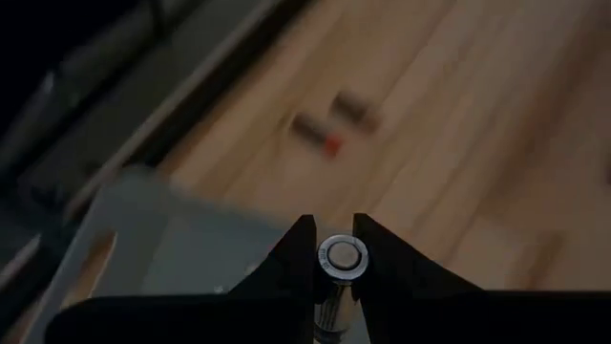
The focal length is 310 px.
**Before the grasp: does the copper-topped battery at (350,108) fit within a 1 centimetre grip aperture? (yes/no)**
no

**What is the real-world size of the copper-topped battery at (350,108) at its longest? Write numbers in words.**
five centimetres

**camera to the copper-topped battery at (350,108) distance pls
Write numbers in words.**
twenty-nine centimetres

